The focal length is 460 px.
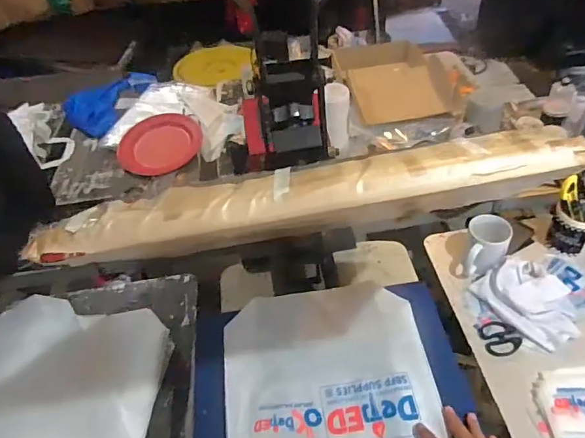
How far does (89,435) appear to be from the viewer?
726mm

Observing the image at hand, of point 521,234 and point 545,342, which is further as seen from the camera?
point 521,234

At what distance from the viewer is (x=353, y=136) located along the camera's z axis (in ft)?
4.010

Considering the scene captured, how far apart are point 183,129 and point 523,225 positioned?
2.978ft

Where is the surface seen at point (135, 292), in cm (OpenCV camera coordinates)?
(-32.4, 15.3, 96.8)

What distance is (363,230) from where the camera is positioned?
100.6 cm

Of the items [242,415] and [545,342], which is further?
[545,342]

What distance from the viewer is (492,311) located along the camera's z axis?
2.765 feet

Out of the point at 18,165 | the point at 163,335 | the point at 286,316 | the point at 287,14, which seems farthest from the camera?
the point at 287,14

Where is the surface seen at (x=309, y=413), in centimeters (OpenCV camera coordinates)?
(2.4, 26.3, 62.1)

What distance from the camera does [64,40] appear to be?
2.142 meters

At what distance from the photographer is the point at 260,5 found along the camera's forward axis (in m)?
2.391

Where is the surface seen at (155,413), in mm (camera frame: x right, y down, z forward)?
(-222, 316, 756)

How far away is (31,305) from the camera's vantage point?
0.849m

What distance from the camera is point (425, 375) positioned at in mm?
638

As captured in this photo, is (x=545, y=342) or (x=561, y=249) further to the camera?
(x=561, y=249)

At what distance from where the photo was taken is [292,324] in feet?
2.348

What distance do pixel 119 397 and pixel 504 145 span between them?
71.1 cm

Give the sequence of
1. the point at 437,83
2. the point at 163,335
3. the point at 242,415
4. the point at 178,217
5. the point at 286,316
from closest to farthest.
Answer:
the point at 178,217, the point at 242,415, the point at 286,316, the point at 163,335, the point at 437,83

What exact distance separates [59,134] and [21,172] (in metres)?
0.437

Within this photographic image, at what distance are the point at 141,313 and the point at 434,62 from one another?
103.5 centimetres

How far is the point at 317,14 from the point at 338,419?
230.2 cm

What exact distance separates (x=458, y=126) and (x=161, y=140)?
810mm
